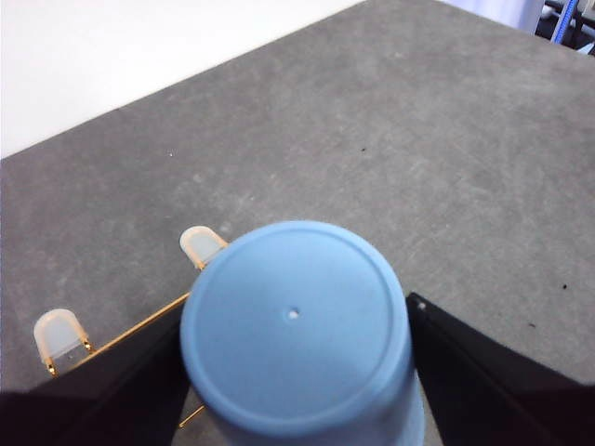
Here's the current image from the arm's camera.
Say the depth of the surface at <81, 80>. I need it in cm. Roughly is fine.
52
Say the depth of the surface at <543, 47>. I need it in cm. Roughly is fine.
61
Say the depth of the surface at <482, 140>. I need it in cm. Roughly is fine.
49
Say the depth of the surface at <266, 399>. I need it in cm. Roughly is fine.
9
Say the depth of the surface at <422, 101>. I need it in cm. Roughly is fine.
54
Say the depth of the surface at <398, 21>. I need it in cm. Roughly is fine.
69
